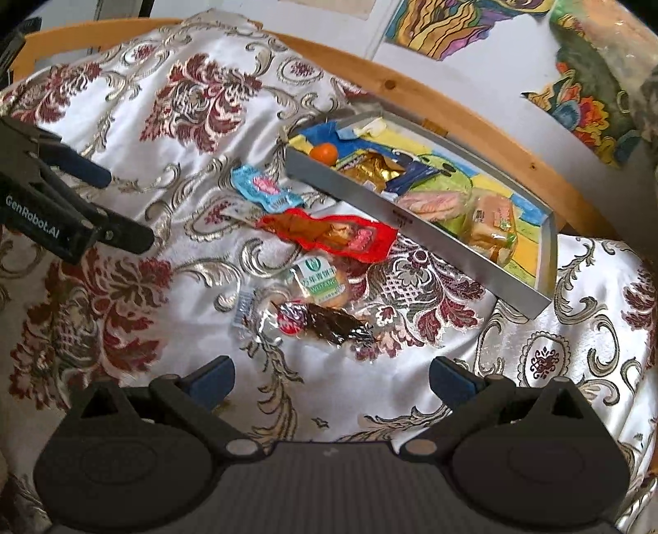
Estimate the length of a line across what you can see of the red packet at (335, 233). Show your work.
Physical size ≈ 12.5 cm
Endpoints: (261, 217), (391, 246)
Size in the image = √((391 − 261)² + (246 − 217)²) = 133 px
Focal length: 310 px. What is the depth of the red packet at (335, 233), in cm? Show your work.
Distance = focal length × physical size / size in the image = 310 × 12.5 / 133 = 29.1 cm
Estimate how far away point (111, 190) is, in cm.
25.6
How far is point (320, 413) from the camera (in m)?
0.205
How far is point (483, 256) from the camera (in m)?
0.270
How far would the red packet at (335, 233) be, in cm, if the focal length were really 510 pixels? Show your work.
Distance = focal length × physical size / size in the image = 510 × 12.5 / 133 = 47.9 cm
